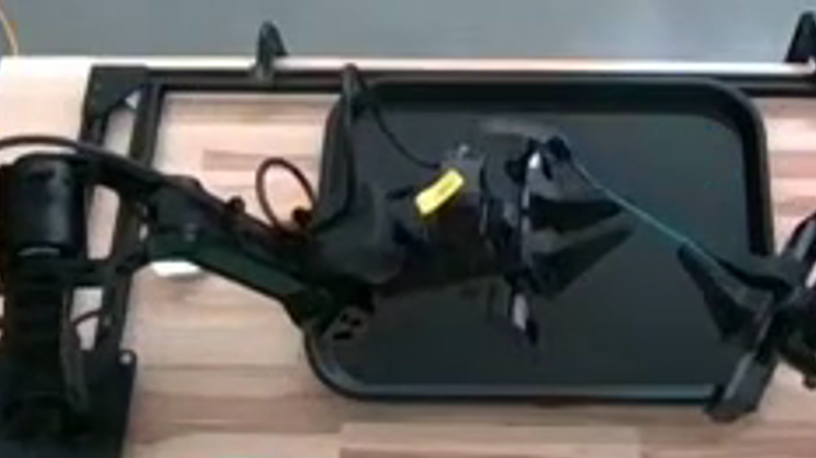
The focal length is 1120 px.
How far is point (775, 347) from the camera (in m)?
0.811
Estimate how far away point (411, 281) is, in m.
0.867
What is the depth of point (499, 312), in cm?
78.0
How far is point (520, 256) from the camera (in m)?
0.806
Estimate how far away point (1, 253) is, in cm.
69.0
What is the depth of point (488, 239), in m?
0.831
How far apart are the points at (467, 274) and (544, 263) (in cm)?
6.1
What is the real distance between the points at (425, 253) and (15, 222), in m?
0.289
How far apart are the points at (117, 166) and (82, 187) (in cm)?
2.6
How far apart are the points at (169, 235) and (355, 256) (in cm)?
13.4
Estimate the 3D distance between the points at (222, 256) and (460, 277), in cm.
17.9
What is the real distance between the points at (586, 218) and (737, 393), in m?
0.182
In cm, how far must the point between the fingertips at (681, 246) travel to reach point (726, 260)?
3.4
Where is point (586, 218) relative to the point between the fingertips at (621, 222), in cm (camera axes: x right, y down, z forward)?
-2.5, -0.3, 2.5
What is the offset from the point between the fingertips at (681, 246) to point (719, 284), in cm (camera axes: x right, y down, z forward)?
2.6, 2.8, -1.2
